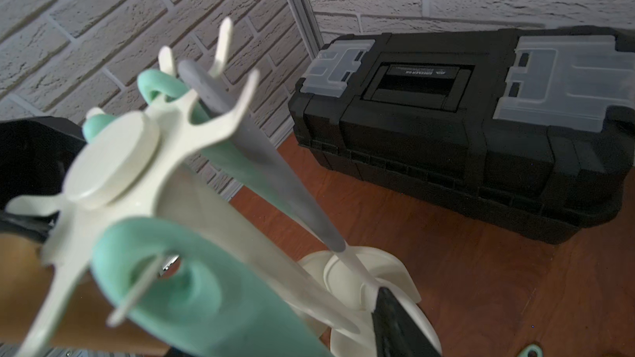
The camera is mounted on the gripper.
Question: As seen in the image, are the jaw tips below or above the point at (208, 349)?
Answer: Above

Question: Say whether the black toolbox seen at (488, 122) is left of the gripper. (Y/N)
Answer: N

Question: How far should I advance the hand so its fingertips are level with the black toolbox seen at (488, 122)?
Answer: Roughly 204 millimetres

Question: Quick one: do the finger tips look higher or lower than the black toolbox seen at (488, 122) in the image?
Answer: Lower

